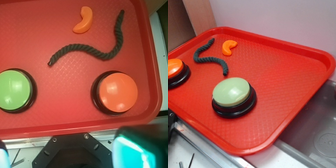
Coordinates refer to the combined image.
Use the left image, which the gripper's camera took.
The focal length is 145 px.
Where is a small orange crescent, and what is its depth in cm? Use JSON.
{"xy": [87, 20], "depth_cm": 29.6}
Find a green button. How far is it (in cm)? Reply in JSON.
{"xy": [12, 90], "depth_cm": 26.8}
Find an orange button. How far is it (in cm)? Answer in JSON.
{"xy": [117, 91], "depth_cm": 26.2}
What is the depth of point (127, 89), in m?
0.263
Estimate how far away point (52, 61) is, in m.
0.298
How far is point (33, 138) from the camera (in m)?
0.300
